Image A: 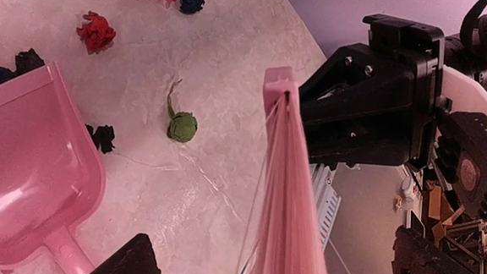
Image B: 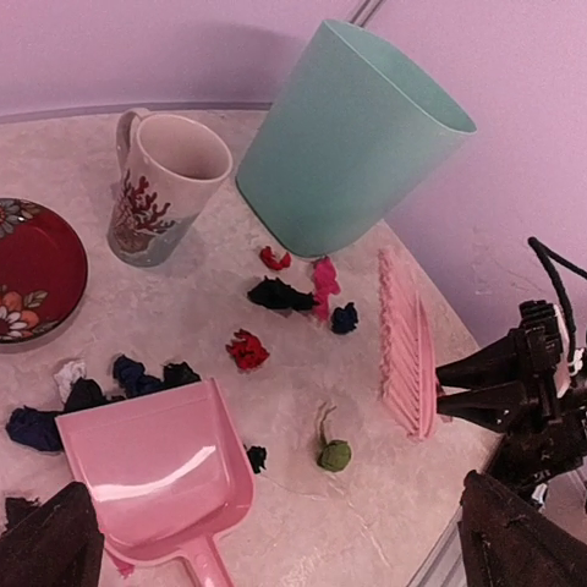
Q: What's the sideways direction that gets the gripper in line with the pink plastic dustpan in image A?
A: left
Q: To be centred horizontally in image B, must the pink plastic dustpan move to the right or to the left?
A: right
